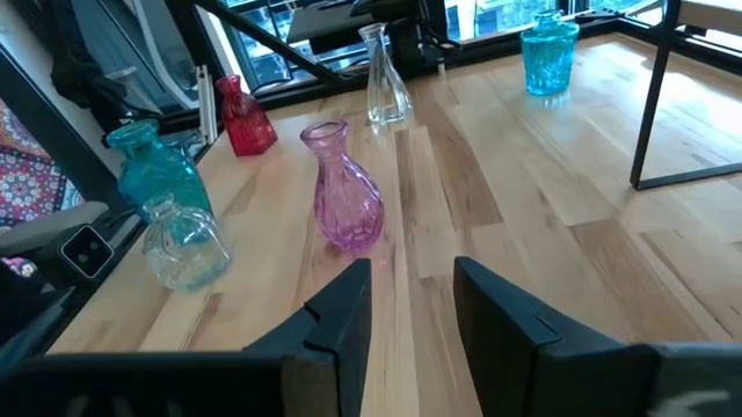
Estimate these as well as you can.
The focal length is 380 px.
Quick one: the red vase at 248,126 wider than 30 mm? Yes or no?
Yes.
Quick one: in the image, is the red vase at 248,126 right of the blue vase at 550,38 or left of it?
Left.
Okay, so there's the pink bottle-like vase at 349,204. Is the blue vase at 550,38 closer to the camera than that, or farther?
Farther.
